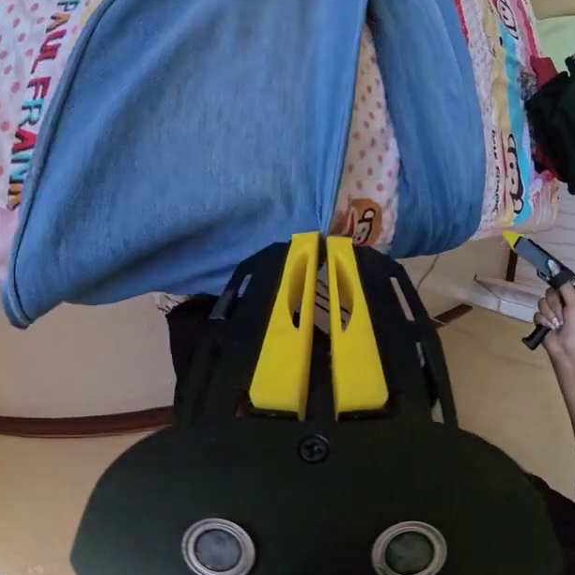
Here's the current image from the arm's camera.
If I'm looking through this camera, how far away is the spot at [475, 384]?
=> ~86.9 centimeters
Work out how far the spot at [451, 284] is from the camera's viewpoint.
=> ~151.0 centimeters
If I'm looking through this camera, how far away is the spot at [105, 380]?
=> ~76.0 centimeters
How far into the scene is the spot at [400, 196], counting from the camera?
=> ~24.8 centimeters
does the spot at [401, 88] sit closer to the lens than the spot at [394, 318] does
=> no
